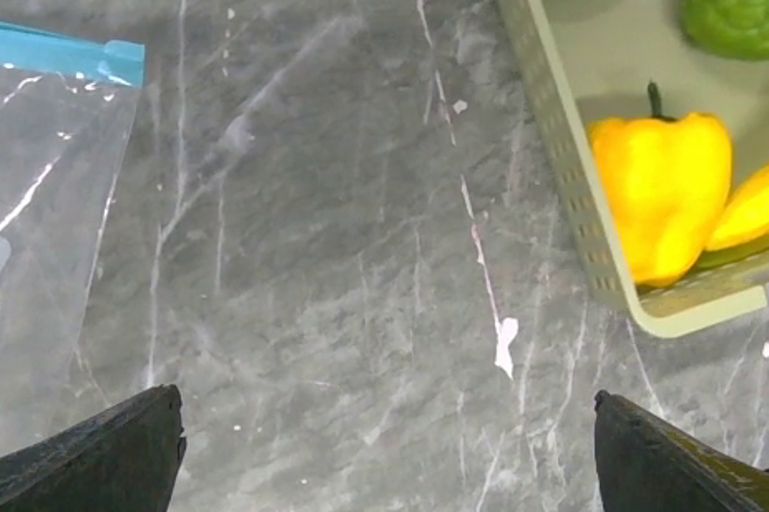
(1) A hand reaching in from which edge of the photo is more likely to knock the yellow pepper @ x=661, y=155, left or right?
A) left
B) right
Solution: B) right
(2) Seen from the wrist camera, if the arm fetches the yellow pepper @ x=661, y=155 and brings it back to the gripper's starting point, is the trip out a move to the left?
A) yes
B) no
Solution: B) no
